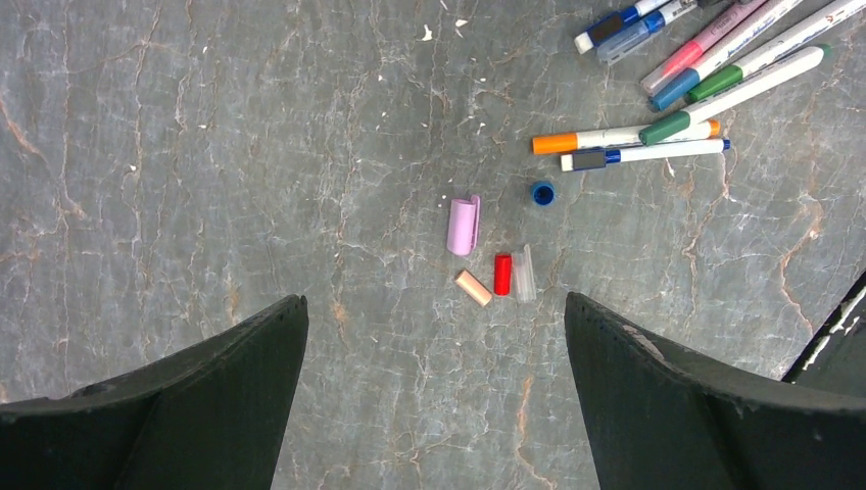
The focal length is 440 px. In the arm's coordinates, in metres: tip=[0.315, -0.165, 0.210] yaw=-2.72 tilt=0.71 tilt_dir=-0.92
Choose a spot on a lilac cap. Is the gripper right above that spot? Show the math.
Lilac cap: pixel (464, 208)
Going straight down, the gripper lands at: (486, 221)
Offset right in the picture ≈ -0.015 m
Offset up in the picture ≈ 0.011 m
Picture right, in the arm's axes = (cos(yaw), sin(yaw)) = (cos(-2.72), sin(-2.72)) = (-0.912, -0.409)
Picture up, in the arm's axes = (-sin(yaw), cos(yaw)) = (0.409, -0.912)
Move = offset right × picture right + offset up × picture up = -0.015 × (-0.912, -0.409) + 0.011 × (0.409, -0.912) = (0.018, -0.004) m
New position = tip + move = (0.315, -0.165) + (0.018, -0.004) = (0.333, -0.169) m
Distance to move = √(0.018² + (-0.004)²) = 0.018 m
Lined up (within 0.02 m)? 0.018 < 0.02, so yes
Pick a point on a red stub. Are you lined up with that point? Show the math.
Red stub: pixel (503, 259)
Going straight down, the gripper lands at: (486, 221)
Offset right in the picture ≈ 0.014 m
Offset up in the picture ≈ -0.028 m
Picture right, in the arm's axes = (cos(yaw), sin(yaw)) = (cos(-2.72), sin(-2.72)) = (-0.912, -0.409)
Picture up, in the arm's axes = (-sin(yaw), cos(yaw)) = (0.409, -0.912)
Move = offset right × picture right + offset up × picture up = 0.014 × (-0.912, -0.409) + (-0.028) × (0.409, -0.912) = (-0.024, 0.020) m
New position = tip + move = (0.315, -0.165) + (-0.024, 0.020) = (0.291, -0.145) m
Distance to move = √((-0.024)² + 0.020²) = 0.031 m
Lined up (within 0.02 m)? 0.031 ≥ 0.02, so no
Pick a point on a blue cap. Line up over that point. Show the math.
Blue cap: pixel (686, 81)
Going straight down, the gripper lands at: (486, 221)
Offset right in the picture ≈ 0.131 m
Offset up in the picture ≈ 0.096 m
Picture right, in the arm's axes = (cos(yaw), sin(yaw)) = (cos(-2.72), sin(-2.72)) = (-0.912, -0.409)
Picture up, in the arm's axes = (-sin(yaw), cos(yaw)) = (0.409, -0.912)
Move = offset right × picture right + offset up × picture up = 0.131 × (-0.912, -0.409) + 0.096 × (0.409, -0.912) = (-0.080, -0.141) m
New position = tip + move = (0.315, -0.165) + (-0.080, -0.141) = (0.235, -0.306) m
Distance to move = √((-0.080)² + (-0.141)²) = 0.162 m
Lined up to begin with (within 0.02 m)? 0.162 ≥ 0.02, so no
